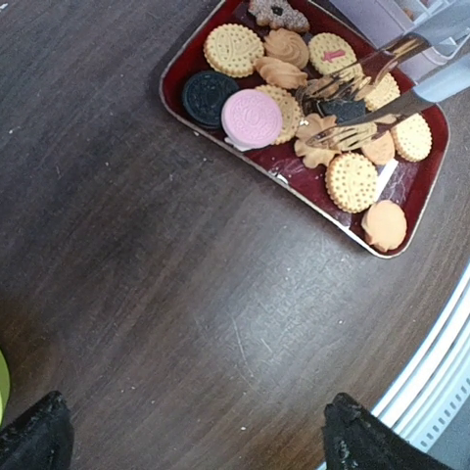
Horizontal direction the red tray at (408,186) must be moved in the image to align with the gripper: left.
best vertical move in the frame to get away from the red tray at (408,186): down
